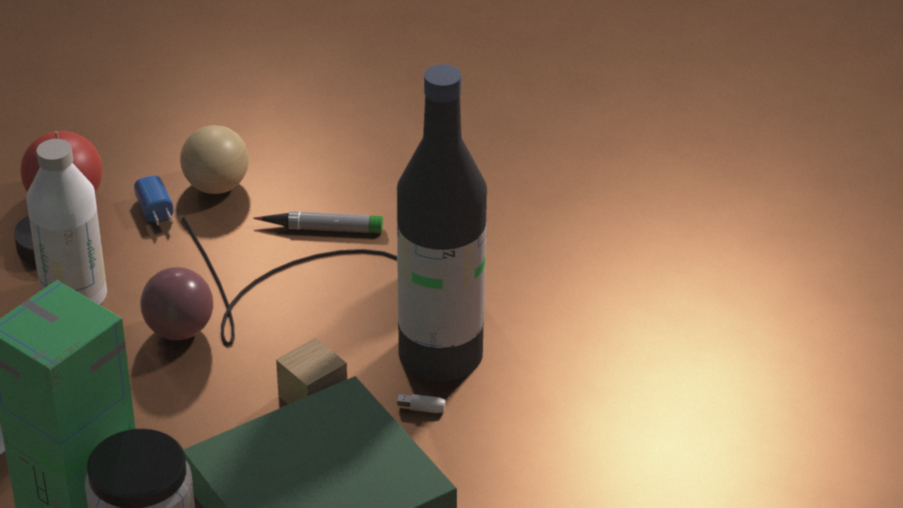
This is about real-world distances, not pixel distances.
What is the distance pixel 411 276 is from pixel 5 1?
76.6cm

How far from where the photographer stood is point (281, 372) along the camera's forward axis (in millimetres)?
1803

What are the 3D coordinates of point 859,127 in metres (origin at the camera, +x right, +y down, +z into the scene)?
(0.419, -0.130, 2.146)

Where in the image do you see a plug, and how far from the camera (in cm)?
(154,199), 200.2 cm

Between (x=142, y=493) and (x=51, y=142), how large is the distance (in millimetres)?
417

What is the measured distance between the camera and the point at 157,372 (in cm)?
185.1

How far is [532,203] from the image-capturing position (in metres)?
2.043

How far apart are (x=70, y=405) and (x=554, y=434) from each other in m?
0.439

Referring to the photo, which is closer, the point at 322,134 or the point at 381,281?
the point at 381,281

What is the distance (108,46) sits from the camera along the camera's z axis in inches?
88.54

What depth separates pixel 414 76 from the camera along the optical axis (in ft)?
7.250

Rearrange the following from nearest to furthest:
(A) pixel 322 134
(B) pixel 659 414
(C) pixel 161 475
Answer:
(C) pixel 161 475
(B) pixel 659 414
(A) pixel 322 134

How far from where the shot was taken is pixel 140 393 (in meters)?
1.830

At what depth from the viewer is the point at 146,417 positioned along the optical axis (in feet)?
5.928

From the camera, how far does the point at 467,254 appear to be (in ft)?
5.780

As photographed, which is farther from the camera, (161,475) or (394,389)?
(394,389)

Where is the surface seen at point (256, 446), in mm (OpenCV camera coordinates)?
(-161, 158, 1724)

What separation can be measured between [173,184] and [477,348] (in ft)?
1.304
